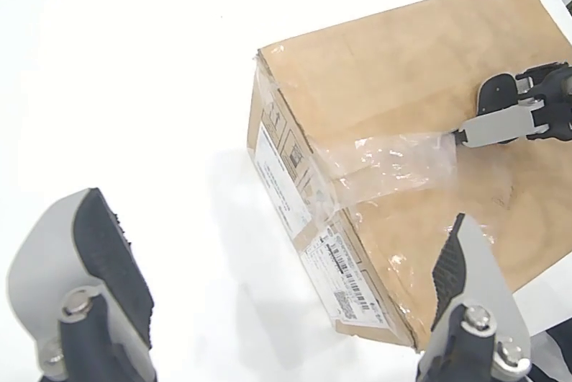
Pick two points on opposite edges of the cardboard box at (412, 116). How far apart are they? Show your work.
True span ≈ 23.8 cm
Edges: (353, 21), (519, 287)
Span in pixels = √((519 − 353)² + (287 − 21)²) = 314 px
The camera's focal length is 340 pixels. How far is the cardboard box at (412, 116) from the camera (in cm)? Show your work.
Distance from the camera = focal length × true span ÷ span in pixels = 340 × 23.8 ÷ 314 = 25.8 cm
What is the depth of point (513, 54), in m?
0.288
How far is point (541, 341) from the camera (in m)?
1.087
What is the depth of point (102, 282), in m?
0.085
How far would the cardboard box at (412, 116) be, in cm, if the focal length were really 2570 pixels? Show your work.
Distance from the camera = focal length × true span ÷ span in pixels = 2570 × 23.8 ÷ 314 = 194.8 cm
